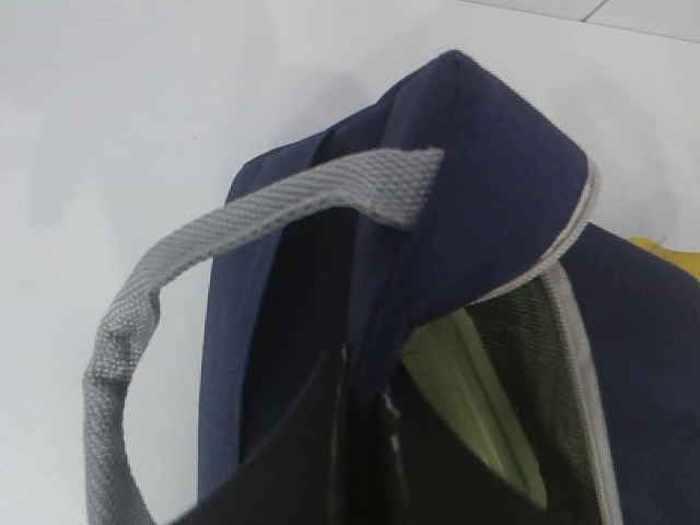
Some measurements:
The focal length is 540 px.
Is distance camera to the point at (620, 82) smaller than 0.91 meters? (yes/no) yes
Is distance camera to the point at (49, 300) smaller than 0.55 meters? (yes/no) yes
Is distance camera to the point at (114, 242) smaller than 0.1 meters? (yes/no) no
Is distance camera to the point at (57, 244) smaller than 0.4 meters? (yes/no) yes
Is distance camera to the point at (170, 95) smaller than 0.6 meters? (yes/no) yes
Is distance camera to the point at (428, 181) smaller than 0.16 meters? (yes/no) yes
